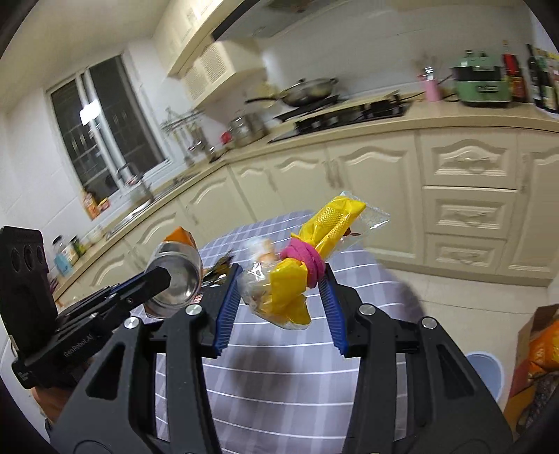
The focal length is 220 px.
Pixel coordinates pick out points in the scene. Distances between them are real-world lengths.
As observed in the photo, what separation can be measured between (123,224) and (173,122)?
3.495 ft

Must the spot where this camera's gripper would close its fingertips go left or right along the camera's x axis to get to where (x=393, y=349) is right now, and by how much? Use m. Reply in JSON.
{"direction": "right", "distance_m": 0.037}

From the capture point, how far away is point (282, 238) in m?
0.447

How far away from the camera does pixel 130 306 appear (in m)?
0.115

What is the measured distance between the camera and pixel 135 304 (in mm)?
118

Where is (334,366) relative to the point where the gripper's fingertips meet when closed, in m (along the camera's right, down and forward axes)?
(0.056, 0.124, 0.054)

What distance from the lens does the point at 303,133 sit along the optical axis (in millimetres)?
1022

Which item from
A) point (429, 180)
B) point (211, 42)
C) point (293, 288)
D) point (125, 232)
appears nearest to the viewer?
point (293, 288)

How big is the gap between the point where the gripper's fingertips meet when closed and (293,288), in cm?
3.2

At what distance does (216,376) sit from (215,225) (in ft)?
4.190

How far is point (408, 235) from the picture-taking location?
861 millimetres

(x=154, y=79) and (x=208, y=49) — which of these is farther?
(x=154, y=79)

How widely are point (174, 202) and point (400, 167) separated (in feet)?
4.057

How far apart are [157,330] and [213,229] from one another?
55.83 inches

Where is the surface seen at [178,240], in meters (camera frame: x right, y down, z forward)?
(-0.081, 0.020, 0.156)

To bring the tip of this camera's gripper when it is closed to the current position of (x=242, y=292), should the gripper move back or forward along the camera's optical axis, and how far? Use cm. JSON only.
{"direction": "back", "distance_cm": 2.5}

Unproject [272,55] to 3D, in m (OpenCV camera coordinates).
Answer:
(-0.065, -1.200, 1.291)

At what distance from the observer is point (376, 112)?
0.846m

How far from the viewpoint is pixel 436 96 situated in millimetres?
715

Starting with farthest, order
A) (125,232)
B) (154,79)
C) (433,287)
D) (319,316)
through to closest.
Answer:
(154,79)
(125,232)
(433,287)
(319,316)

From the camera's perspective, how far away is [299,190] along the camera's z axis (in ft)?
3.809

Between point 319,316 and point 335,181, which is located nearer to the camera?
point 319,316

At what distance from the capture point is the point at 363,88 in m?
1.088

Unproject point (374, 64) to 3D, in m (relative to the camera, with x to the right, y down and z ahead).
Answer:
(0.542, -0.874, 0.937)

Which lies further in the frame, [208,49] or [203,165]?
[203,165]

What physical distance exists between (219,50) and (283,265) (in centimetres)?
165.5

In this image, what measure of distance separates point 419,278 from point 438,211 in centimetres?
42.6
